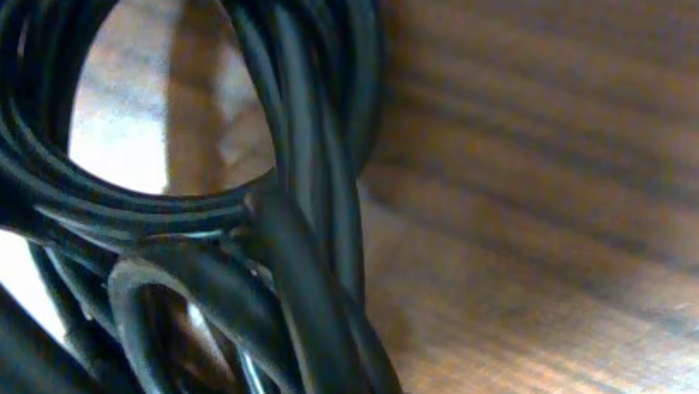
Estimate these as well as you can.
**Question:** How far is the spot at (x=59, y=132) away from the spot at (x=194, y=170) in centimeters? No need to be exact. Reply in plain English.
**Answer:** Around 3 centimeters, point to point.

**Question:** What's the range from the camera to the spot at (x=417, y=355) in centimeters? No need to be exact. Reply in plain English.
**Answer:** The depth is 11 centimeters.

**Question:** Measure how far the spot at (x=417, y=355) and the spot at (x=321, y=77) are from each other. (Unit: centimeters) No need to be exact. Reply in plain English.
**Answer:** Close to 6 centimeters.

**Question:** What's the spatial distance between the spot at (x=201, y=21) and the spot at (x=52, y=266) in centimeters? No need to be exact. Reply in plain English.
**Answer:** Estimated: 6 centimeters.

**Question:** Give me the depth of the spot at (x=321, y=77). (Unit: centimeters) No need to be exact. Reply in plain English.
**Answer:** 9 centimeters from the camera.

**Question:** Could you estimate how far the spot at (x=144, y=65) is from the camera in centimeters? No need to be exact. Reply in plain English.
**Answer:** Approximately 13 centimeters.

**Question:** Camera distance of the spot at (x=52, y=266) in centimeters? No need to be exact. Reply in plain English.
**Answer:** It's 13 centimeters away.

